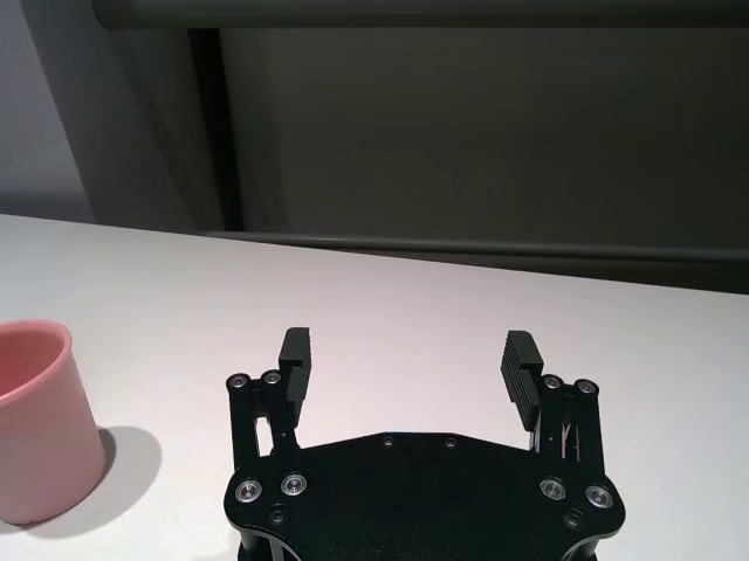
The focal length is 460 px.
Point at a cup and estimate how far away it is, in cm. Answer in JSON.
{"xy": [38, 418], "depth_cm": 20.4}
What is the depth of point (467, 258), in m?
0.940
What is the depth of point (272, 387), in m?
0.146
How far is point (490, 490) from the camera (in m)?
0.104
